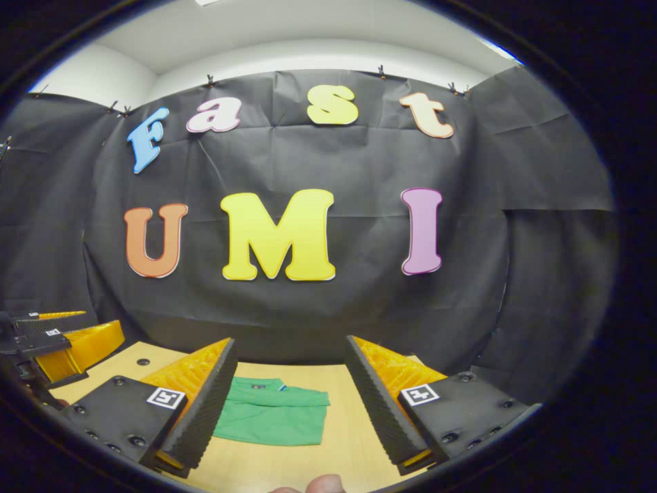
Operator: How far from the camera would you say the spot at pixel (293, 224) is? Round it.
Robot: 66 cm
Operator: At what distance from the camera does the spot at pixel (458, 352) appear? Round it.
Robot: 73 cm
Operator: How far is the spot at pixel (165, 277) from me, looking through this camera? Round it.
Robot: 60 cm
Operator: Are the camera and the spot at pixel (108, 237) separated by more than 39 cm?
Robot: Yes
